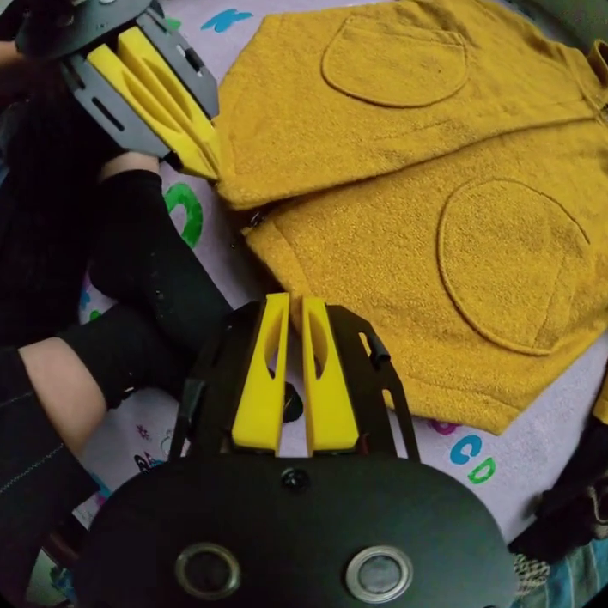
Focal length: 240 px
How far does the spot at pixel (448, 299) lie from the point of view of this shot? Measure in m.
0.160
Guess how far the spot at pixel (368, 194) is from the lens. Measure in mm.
166
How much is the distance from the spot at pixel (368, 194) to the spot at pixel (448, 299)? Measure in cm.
9.8
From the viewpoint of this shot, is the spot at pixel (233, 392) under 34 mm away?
Nope
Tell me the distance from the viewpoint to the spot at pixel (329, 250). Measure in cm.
17.3
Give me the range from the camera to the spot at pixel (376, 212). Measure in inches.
6.6
